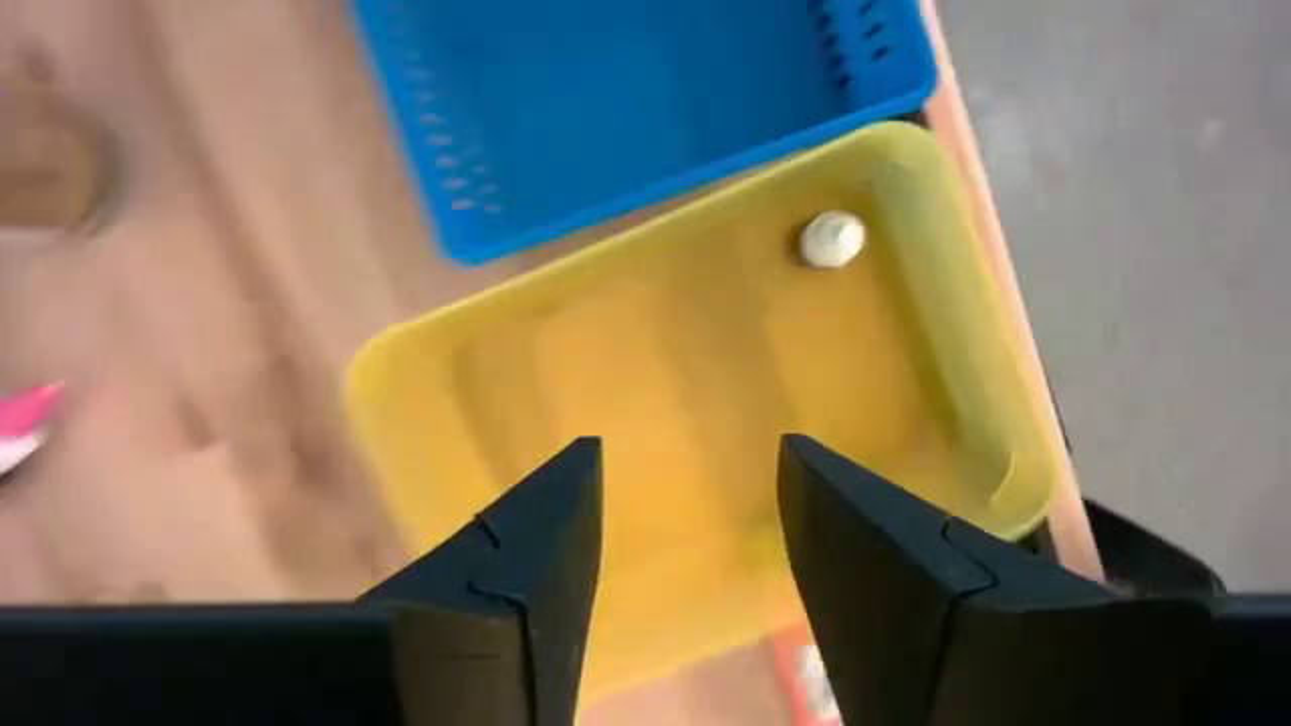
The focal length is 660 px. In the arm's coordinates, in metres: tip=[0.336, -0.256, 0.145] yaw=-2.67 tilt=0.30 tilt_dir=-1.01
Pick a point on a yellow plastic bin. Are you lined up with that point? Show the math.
Yellow plastic bin: at (682, 345)
Where the gripper would land: (679, 386)
Gap right in the picture ≈ 0.001 m
Gap up in the picture ≈ 0.016 m
Picture right, in the arm's axes = (cos(yaw), sin(yaw)) = (cos(-2.67), sin(-2.67)) = (-0.891, -0.454)
Picture up, in the arm's axes = (-sin(yaw), cos(yaw)) = (0.454, -0.891)
Move = gap right × picture right + gap up × picture up = 0.001 × (-0.891, -0.454) + 0.016 × (0.454, -0.891) = (0.006, -0.015) m
New position = tip + move = (0.336, -0.256) + (0.006, -0.015) = (0.342, -0.271) m
Distance to move = √(0.006² + (-0.015)²) = 0.016 m
Lined up (within 0.02 m)? 0.016 < 0.02, so yes
